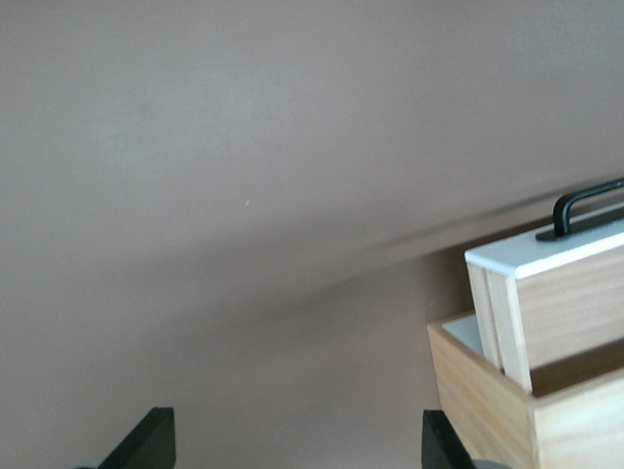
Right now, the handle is 32 centimeters from the gripper tips.
